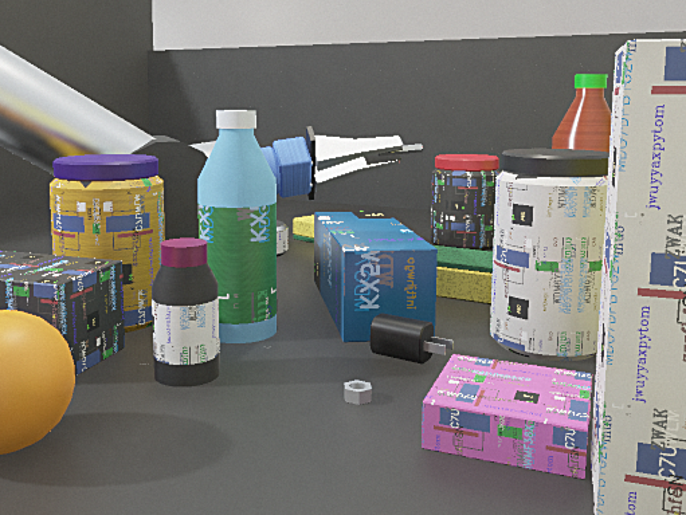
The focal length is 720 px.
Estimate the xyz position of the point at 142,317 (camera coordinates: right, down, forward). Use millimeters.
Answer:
(-158, 47, 568)

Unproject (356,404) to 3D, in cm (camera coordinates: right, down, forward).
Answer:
(0.8, 8.8, 44.5)

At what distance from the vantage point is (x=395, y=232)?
2.004ft

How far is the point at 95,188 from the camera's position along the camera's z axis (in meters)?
0.531

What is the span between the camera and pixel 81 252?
54.1cm

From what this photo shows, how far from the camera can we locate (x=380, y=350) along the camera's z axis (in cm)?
52.2

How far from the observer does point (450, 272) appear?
2.200ft

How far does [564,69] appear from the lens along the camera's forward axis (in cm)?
107.2

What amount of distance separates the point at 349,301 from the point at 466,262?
16.5 centimetres

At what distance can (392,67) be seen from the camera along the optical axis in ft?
3.861

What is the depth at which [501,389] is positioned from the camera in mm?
404

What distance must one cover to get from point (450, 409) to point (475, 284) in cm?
29.1

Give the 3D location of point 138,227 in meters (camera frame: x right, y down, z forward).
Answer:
(-0.158, -0.023, 0.551)

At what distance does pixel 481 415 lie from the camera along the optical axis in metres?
0.377
